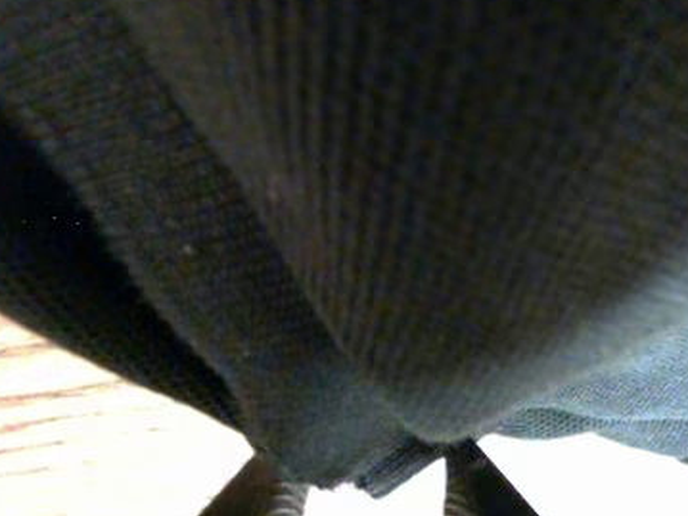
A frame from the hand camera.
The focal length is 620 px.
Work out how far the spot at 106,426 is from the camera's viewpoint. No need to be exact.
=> Roughly 0.11 m from the viewpoint.
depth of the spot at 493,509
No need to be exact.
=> About 0.07 m.
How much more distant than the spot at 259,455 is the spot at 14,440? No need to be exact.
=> The spot at 14,440 is farther by 0.03 m.
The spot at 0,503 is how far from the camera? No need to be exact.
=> Depth: 0.12 m.
